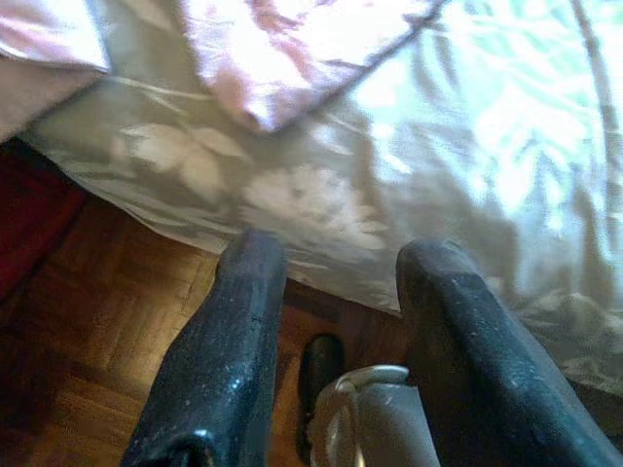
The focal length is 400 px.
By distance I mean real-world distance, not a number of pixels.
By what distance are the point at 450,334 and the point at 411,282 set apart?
26 mm

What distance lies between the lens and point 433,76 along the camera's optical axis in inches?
9.48

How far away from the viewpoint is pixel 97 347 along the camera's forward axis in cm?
62.9

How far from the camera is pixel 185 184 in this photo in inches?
10.77

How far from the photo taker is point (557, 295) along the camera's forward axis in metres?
0.26

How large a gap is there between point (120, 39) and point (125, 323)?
51.6cm

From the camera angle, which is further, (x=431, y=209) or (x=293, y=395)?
(x=293, y=395)

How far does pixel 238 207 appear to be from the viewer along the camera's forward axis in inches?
10.99

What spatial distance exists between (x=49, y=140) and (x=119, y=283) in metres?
0.41

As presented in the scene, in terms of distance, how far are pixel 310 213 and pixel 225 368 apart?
0.689 feet

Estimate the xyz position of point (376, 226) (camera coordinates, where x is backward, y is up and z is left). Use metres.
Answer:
(-0.259, 0.006, -0.044)

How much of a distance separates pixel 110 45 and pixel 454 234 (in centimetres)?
24.3

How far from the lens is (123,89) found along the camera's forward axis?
242mm

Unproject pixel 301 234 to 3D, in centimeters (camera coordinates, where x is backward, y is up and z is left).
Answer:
(-28.2, 0.0, 0.6)

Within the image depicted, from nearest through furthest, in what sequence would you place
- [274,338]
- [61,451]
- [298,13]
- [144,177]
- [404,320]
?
[274,338]
[404,320]
[298,13]
[144,177]
[61,451]

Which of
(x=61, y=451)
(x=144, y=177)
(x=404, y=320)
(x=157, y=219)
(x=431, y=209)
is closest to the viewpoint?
(x=404, y=320)

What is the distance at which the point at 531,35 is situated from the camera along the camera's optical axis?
247mm

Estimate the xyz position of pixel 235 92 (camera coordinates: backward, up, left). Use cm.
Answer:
(-21.3, 7.8, 4.1)

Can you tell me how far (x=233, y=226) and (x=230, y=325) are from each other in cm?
26.9

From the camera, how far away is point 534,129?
0.790ft

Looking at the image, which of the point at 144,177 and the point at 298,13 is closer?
the point at 298,13

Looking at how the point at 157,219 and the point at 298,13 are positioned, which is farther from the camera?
the point at 157,219

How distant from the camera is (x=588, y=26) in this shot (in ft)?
0.82
